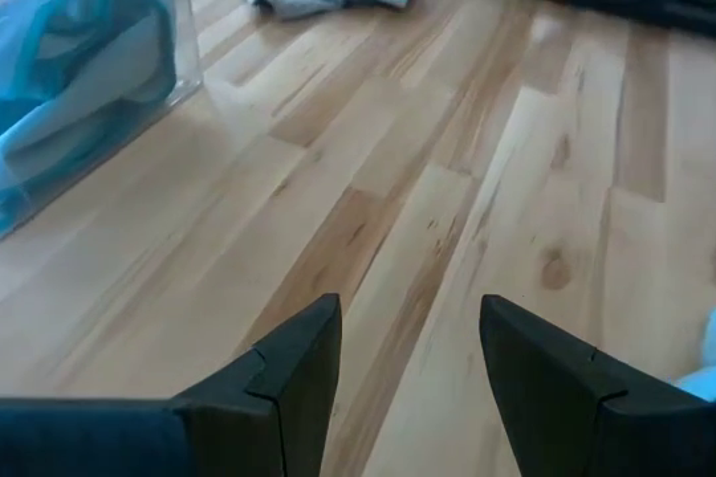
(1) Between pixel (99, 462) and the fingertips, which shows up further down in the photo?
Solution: In the photo, pixel (99, 462) appears further down.
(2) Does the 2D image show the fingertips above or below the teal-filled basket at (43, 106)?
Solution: The fingertips appear below the teal-filled basket at (43, 106) in the 2D image.
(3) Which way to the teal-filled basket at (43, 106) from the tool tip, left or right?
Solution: left
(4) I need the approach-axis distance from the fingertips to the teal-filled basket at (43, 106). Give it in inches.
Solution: About 6.7 in along the axis.
